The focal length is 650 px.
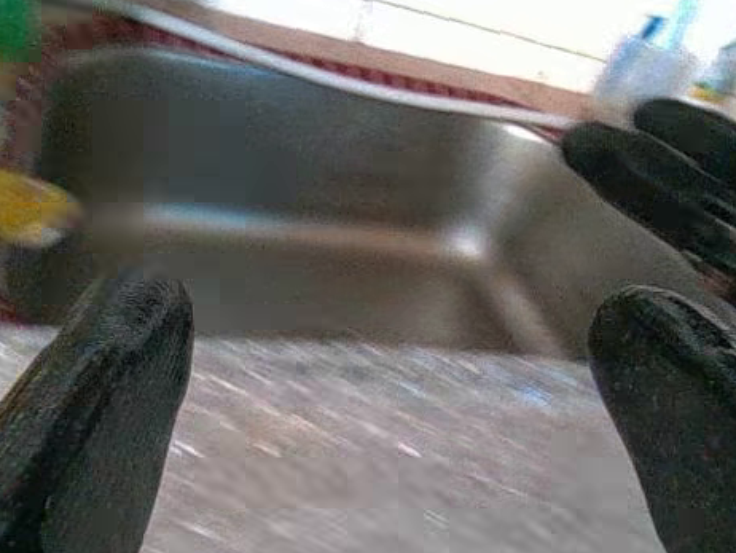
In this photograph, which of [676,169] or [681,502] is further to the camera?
[676,169]

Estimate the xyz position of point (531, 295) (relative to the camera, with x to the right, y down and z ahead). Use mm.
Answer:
(141, 17, 555)

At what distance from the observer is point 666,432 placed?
8.4 centimetres

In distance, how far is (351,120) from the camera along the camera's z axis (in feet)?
1.66

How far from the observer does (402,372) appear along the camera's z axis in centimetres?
20.2

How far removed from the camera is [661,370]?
86 mm

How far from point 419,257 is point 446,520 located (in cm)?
42.9

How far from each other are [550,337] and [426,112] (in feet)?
0.69

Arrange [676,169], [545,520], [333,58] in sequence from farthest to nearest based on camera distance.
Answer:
[333,58] > [676,169] > [545,520]

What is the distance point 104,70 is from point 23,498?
413mm

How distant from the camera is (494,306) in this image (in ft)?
1.85

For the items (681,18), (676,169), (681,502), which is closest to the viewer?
(681,502)

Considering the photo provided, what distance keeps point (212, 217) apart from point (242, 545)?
40.0 cm

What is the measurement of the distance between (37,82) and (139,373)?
0.32 meters

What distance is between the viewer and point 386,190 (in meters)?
0.55

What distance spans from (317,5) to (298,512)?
47.7 centimetres

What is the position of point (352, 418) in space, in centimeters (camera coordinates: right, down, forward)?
(-0.4, 4.0, 18.2)

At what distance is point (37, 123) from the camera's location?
1.025 ft

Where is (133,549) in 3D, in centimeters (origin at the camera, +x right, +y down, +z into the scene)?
(-3.0, 3.5, 8.0)

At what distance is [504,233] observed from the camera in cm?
57.8

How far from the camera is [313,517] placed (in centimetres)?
15.5

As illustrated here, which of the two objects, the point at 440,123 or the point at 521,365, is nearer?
the point at 521,365

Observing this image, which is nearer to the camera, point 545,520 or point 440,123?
point 545,520
